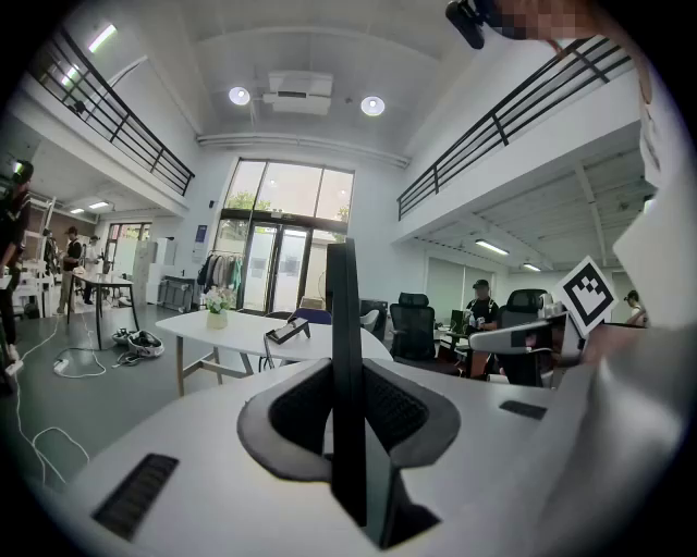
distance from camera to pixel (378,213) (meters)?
4.298m from the camera.
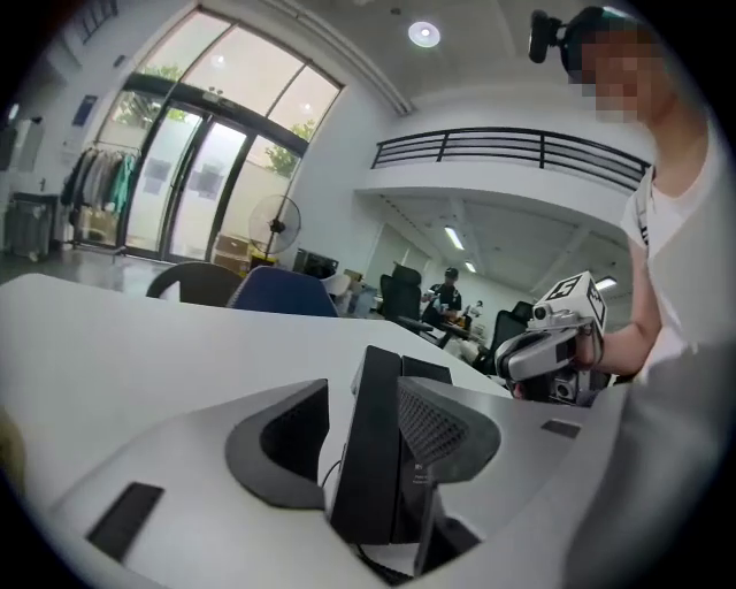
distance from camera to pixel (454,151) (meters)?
2.164m from the camera.
